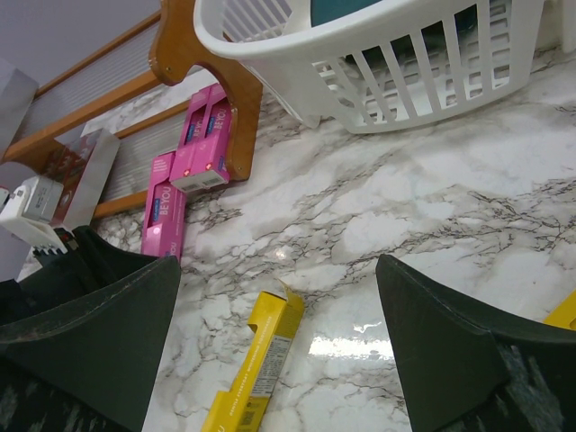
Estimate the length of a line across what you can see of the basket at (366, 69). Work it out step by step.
True span ~ 24.4 cm
Edge pixels: (246, 66), (530, 66)
Apparent span = 530 - 246 = 284 px
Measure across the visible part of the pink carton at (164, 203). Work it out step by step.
True span ~ 4.8 cm
Edge pixels: (147, 202), (184, 206)
Apparent span = sqrt((184 - 147)**2 + (206 - 202)**2) = 37 px
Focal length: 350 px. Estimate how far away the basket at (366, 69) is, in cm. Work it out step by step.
Distance = focal length * true span / apparent span = 350 * 24.4 / 284 = 30.1 cm
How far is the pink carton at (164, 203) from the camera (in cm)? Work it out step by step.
Distance = focal length * true span / apparent span = 350 * 4.8 / 37 = 45.4 cm
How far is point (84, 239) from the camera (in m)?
0.345
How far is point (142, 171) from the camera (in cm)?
58.7
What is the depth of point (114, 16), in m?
0.611
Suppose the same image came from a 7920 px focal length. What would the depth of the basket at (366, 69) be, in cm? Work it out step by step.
Distance = focal length * true span / apparent span = 7920 * 24.4 / 284 = 680.5 cm
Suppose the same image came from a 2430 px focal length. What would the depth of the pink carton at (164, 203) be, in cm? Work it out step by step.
Distance = focal length * true span / apparent span = 2430 * 4.8 / 37 = 315.2 cm
